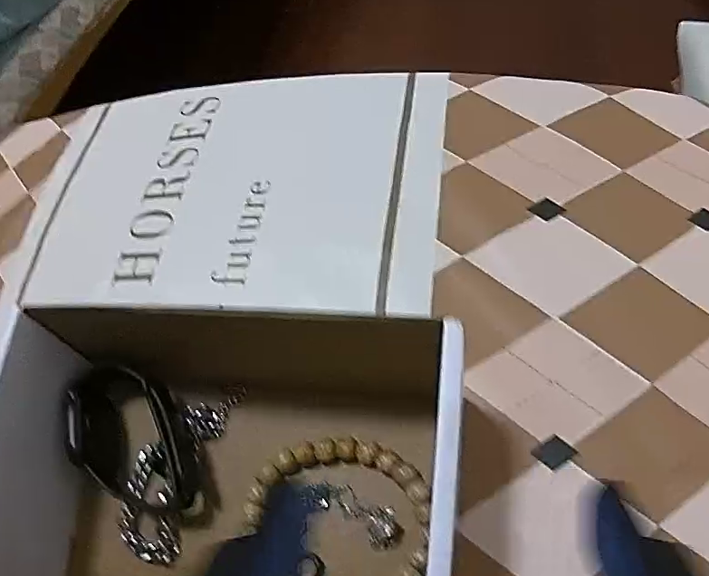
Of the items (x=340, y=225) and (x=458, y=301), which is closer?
(x=458, y=301)

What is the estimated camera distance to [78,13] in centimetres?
57.4

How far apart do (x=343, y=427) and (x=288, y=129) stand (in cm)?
18.5

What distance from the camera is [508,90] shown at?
31.3 centimetres

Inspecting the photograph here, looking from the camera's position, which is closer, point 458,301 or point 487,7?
point 458,301

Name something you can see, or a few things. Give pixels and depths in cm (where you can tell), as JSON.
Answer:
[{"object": "silver chain", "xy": [148, 532]}, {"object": "worktop", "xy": [597, 311], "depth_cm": 23.2}, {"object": "black band", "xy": [120, 424]}, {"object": "wooden bead bracelet", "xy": [342, 527]}]

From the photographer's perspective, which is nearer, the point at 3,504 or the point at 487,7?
the point at 3,504

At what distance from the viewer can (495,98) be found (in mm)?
310

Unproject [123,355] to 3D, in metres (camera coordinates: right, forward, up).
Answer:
(-0.102, 0.230, -0.027)

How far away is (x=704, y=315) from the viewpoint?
0.22 m

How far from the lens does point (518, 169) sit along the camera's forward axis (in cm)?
28.0

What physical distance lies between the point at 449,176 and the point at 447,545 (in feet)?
0.65

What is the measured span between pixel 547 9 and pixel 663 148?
1.01 metres

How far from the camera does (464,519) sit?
0.20 metres

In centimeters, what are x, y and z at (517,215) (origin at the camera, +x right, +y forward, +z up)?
(7.9, 26.5, 3.7)

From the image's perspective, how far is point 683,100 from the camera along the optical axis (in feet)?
0.96

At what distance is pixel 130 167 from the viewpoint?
339mm
